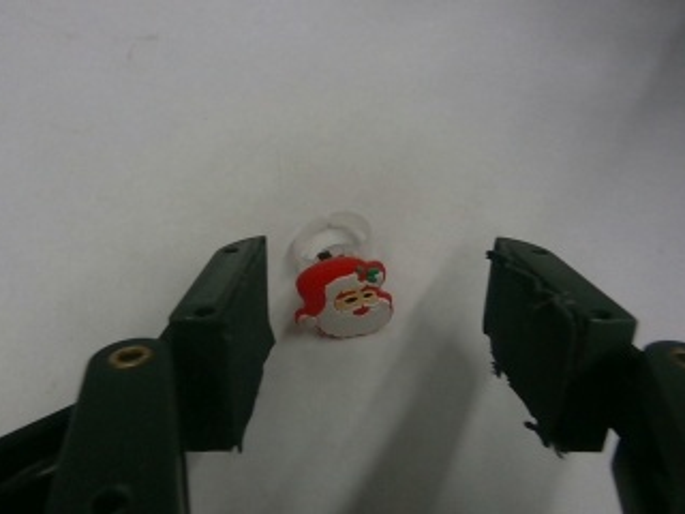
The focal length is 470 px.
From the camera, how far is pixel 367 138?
0.144 meters

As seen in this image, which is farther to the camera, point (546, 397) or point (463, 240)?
point (463, 240)

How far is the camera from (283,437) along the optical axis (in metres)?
0.106

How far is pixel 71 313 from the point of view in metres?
0.117

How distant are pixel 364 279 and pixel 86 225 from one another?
0.082 m

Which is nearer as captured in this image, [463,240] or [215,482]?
[215,482]

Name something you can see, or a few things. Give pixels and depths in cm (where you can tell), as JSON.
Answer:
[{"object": "white table", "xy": [75, 138], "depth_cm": 14.1}, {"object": "Santa ring", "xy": [343, 292]}]

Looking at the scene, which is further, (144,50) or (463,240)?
(144,50)

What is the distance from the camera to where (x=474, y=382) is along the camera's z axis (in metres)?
0.112

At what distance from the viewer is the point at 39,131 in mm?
142

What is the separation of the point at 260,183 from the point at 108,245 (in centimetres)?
4.5

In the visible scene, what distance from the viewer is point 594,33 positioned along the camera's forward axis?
0.550 ft

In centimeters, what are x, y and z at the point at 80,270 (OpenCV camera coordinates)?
(-7.0, 0.4, 12.2)

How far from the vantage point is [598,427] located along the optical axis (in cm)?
7.3

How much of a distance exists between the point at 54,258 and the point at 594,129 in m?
0.165

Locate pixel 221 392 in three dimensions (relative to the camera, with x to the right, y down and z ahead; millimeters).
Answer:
(-19, 21, 71)

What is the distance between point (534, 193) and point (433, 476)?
0.083 meters

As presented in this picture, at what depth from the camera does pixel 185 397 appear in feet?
0.232
